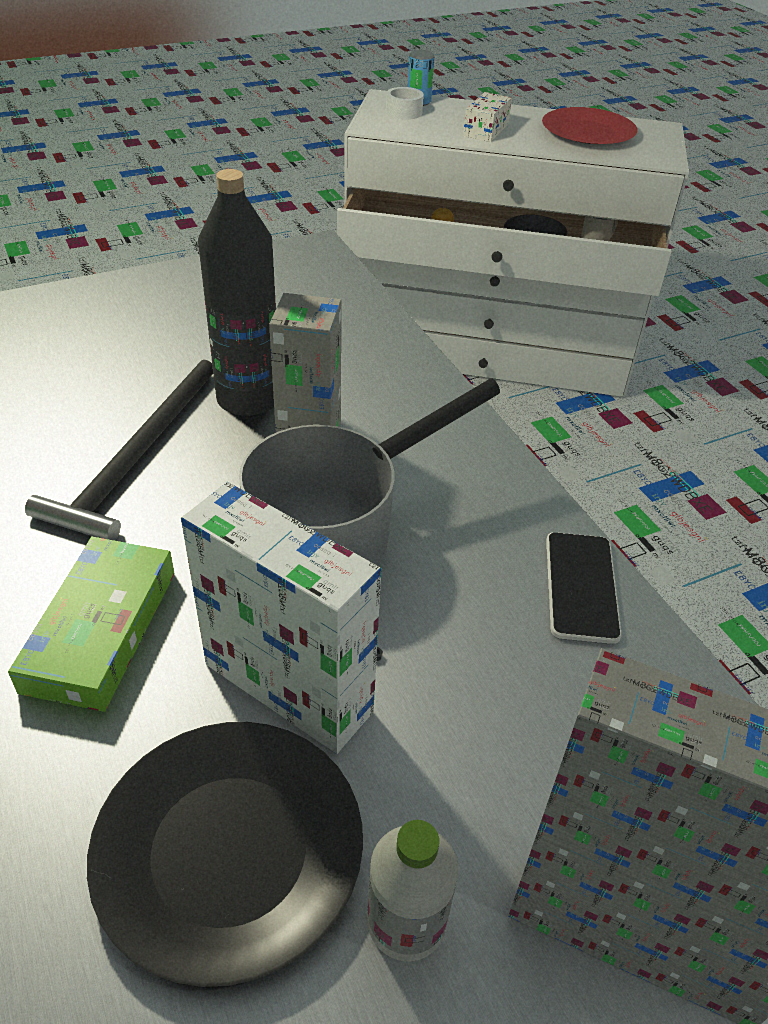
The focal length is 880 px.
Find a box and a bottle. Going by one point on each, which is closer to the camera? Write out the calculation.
Box: at (93, 624), depth ≈ 88.1 cm
Bottle: at (238, 298), depth ≈ 106.5 cm
Compare the depths: 88.1 < 106.5
Closer to the camera: box
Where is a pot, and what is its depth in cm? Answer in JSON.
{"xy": [342, 474], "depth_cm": 107.3}
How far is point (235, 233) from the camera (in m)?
1.020
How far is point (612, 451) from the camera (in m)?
2.417
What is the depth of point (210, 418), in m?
1.182
